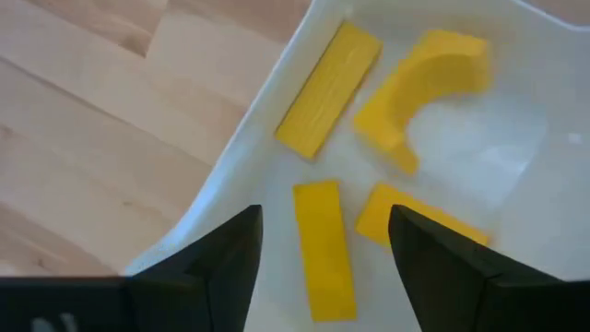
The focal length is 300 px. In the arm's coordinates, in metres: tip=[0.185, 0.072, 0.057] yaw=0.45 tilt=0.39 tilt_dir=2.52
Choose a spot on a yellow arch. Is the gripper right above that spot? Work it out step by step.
Yellow arch: at (419, 90)
Where the gripper would land: (336, 200)
Offset right in the image ≈ 0.042 m
Offset up in the image ≈ 0.057 m
Image right, in the arm's axes = (cos(yaw), sin(yaw)) = (cos(0.45), sin(0.45)) = (0.900, 0.435)
Image up, in the arm's axes = (-sin(yaw), cos(yaw)) = (-0.435, 0.900)
Move = offset right · image right + offset up · image up = 0.042 · (0.900, 0.435) + 0.057 · (-0.435, 0.900) = (0.013, 0.070) m
Goal = tip + move = (0.185, 0.072) + (0.013, 0.070) = (0.198, 0.142) m
Length of the move = √(0.013² + 0.070²) = 0.071 m
Lined up (within 0.02 m)? 0.071 ≥ 0.02, so no
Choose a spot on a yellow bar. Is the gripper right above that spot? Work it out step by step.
Yellow bar: at (328, 88)
Where the gripper would land: (336, 200)
Offset right in the image ≈ -0.006 m
Offset up in the image ≈ 0.063 m
Image right, in the arm's axes = (cos(yaw), sin(yaw)) = (cos(0.45), sin(0.45)) = (0.900, 0.435)
Image up, in the arm's axes = (-sin(yaw), cos(yaw)) = (-0.435, 0.900)
Move = offset right · image right + offset up · image up = -0.006 · (0.900, 0.435) + 0.063 · (-0.435, 0.900) = (-0.033, 0.054) m
Goal = tip + move = (0.185, 0.072) + (-0.033, 0.054) = (0.152, 0.126) m
Length of the move = √((-0.033)² + 0.054²) = 0.063 m
Lined up (within 0.02 m)? 0.063 ≥ 0.02, so no
